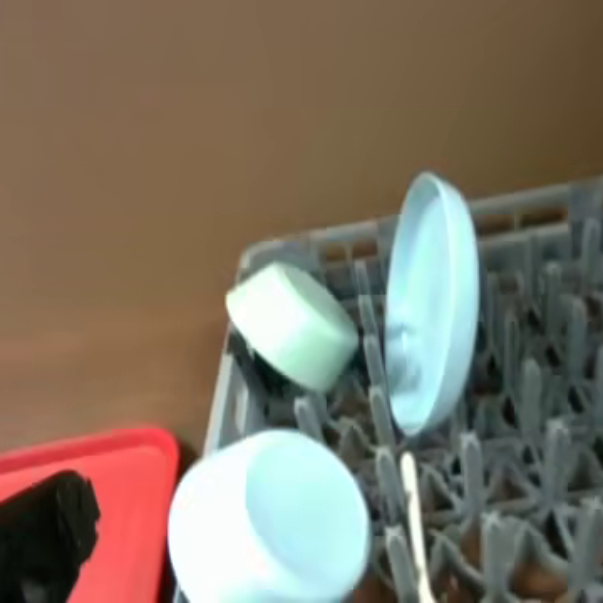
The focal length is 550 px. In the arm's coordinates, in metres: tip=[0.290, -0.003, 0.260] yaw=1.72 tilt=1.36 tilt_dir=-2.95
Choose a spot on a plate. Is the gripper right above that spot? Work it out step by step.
Plate: at (429, 302)
Going straight down, the gripper lands: below the picture
Gap right in the picture ≈ 0.030 m
Gap up in the picture ≈ 0.296 m
Picture right, in the arm's axes = (cos(yaw), sin(yaw)) = (cos(1.72), sin(1.72)) = (-0.149, 0.989)
Picture up, in the arm's axes = (-sin(yaw), cos(yaw)) = (-0.989, -0.149)
Move = gap right · picture right + gap up · picture up = 0.030 · (-0.149, 0.989) + 0.296 · (-0.989, -0.149) = (-0.297, -0.014) m
Target = tip + move = (0.290, -0.003) + (-0.297, -0.014) = (-0.007, -0.017) m
Distance to move = √((-0.297)² + (-0.014)²) = 0.297 m
Lined up (within 0.02 m)? 0.297 ≥ 0.02, so no
